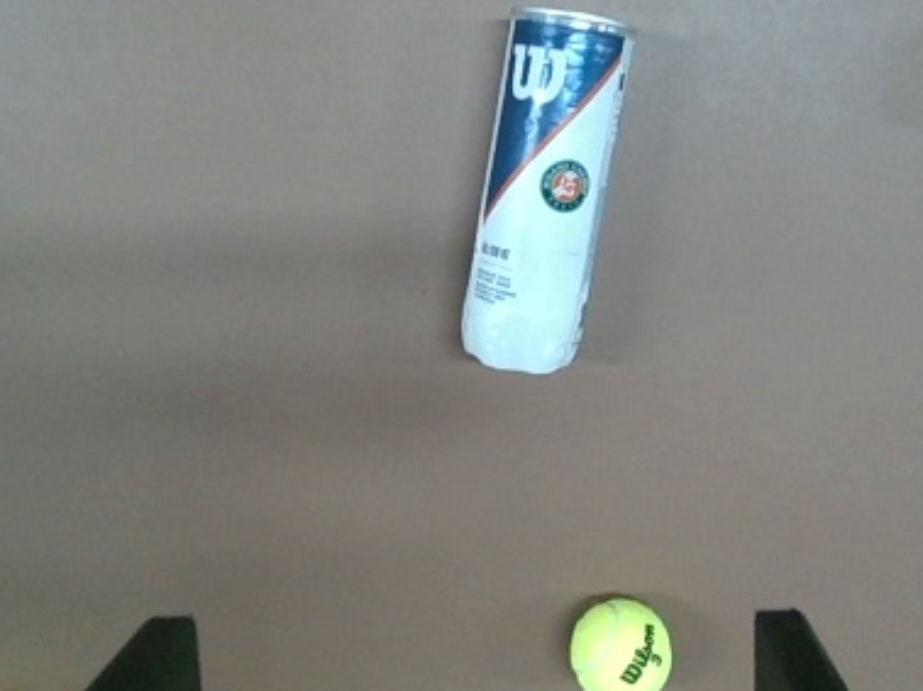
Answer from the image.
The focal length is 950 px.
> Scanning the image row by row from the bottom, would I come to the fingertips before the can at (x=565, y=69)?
Yes.
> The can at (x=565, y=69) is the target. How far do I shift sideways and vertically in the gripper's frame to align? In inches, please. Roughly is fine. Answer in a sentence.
The alignment correction needed for the can at (x=565, y=69) in the tool frame is 1 in to the right and 5 in up.
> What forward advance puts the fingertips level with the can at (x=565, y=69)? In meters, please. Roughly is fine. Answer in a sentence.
Along the gripper's pointing direction, the can at (x=565, y=69) lies ahead of the fingertips by 0.38 m.
